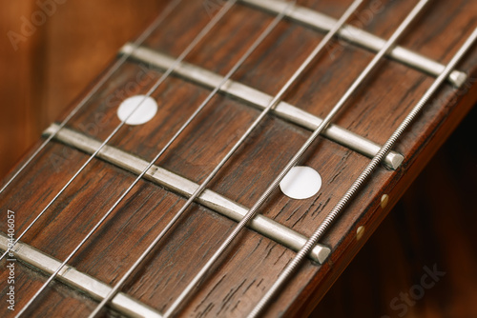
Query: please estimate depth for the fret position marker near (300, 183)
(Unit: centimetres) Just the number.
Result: 14.0
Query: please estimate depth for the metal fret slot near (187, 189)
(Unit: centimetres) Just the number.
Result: 14.1
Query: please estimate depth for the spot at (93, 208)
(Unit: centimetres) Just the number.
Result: 14.1
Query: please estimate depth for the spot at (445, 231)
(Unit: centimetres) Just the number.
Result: 16.4
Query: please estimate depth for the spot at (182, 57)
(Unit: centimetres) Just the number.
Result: 16.0
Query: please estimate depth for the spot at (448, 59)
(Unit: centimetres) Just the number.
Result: 15.2
